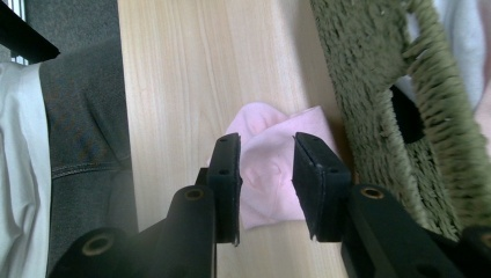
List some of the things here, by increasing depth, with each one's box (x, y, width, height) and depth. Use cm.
1. green woven basket: [310, 0, 181, 239]; 8.8 cm
2. white cloth: [396, 0, 90, 108]; 14.7 cm
3. pink cloth: [475, 82, 16, 76]; 15.2 cm
4. pink cloth: [226, 103, 110, 126]; 20.1 cm
5. white cloth: [0, 63, 51, 215]; 29.5 cm

